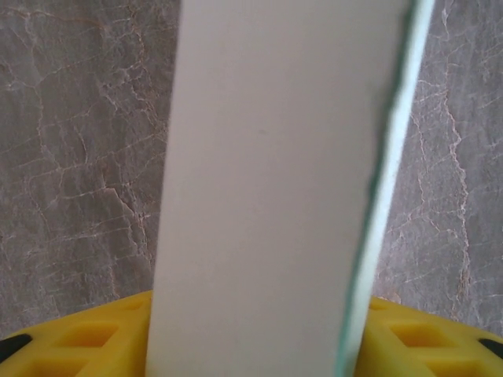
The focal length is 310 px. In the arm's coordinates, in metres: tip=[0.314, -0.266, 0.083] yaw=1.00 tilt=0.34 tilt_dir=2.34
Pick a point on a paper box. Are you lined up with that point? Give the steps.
Paper box: pixel (267, 196)
Where the gripper would land: (251, 303)
Error right in the picture ≈ 0.001 m
Error up in the picture ≈ 0.037 m
Picture right, in the arm's axes = (cos(yaw), sin(yaw)) = (cos(1.00), sin(1.00)) = (0.540, 0.841)
Picture up, in the arm's axes = (-sin(yaw), cos(yaw)) = (-0.841, 0.540)
Move = error right * picture right + error up * picture up = 0.001 * (0.540, 0.841) + 0.037 * (-0.841, 0.540) = (-0.031, 0.021) m
Target = tip + move = (0.314, -0.266) + (-0.031, 0.021) = (0.283, -0.245) m
Length of the move = sqrt((-0.031)^2 + 0.021^2) = 0.037 m
Lined up (within 0.02 m)? 0.037 >= 0.02, so no
